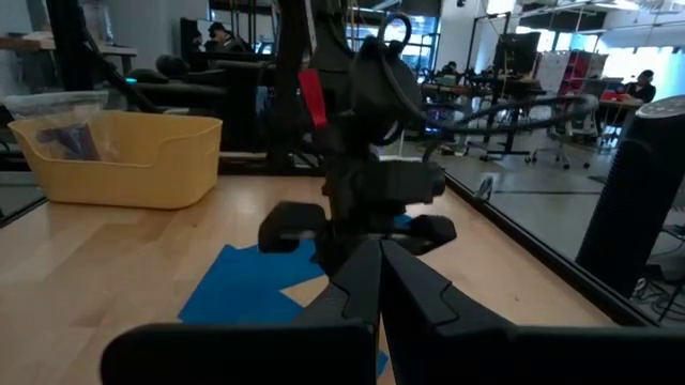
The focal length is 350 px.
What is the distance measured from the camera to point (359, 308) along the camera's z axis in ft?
0.21

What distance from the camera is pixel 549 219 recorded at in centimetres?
268.7

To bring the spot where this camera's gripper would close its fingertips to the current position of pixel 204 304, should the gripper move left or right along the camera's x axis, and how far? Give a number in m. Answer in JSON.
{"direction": "left", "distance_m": 0.152}

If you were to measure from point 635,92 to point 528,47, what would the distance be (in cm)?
177.5

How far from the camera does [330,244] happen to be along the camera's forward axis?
300 mm

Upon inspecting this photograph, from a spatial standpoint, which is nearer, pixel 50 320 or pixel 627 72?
pixel 50 320

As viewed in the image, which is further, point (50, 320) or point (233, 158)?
point (233, 158)

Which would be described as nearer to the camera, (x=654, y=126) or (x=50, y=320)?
(x=50, y=320)

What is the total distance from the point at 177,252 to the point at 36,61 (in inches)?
120.29

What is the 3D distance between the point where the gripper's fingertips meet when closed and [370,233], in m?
0.21

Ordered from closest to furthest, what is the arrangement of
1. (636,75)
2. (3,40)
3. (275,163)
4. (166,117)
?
(166,117)
(275,163)
(3,40)
(636,75)

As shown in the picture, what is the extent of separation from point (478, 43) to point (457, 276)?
5.27 m

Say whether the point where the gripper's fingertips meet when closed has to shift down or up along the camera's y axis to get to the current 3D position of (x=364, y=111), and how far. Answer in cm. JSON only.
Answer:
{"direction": "up", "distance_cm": 8.8}

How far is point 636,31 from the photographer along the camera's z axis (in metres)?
4.37

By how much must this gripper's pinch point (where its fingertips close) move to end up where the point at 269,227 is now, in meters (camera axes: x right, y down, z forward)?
(-0.075, 0.009, 0.182)

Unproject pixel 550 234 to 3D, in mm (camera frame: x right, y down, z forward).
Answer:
(1441, 286, 2425)

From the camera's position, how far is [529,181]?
11.713ft

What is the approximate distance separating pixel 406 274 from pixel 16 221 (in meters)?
0.61

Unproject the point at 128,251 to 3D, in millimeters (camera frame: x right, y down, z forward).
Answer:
(-266, 71, 422)

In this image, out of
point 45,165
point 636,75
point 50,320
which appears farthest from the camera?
point 636,75

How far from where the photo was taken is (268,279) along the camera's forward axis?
0.39 m

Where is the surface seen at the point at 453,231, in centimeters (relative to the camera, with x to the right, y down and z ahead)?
(11.1, 3.9, 35.7)

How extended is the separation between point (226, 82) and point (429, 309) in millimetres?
1123

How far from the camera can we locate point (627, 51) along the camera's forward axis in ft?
14.50

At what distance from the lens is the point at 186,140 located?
0.50m

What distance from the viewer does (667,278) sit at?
5.731 ft

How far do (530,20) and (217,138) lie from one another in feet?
17.98
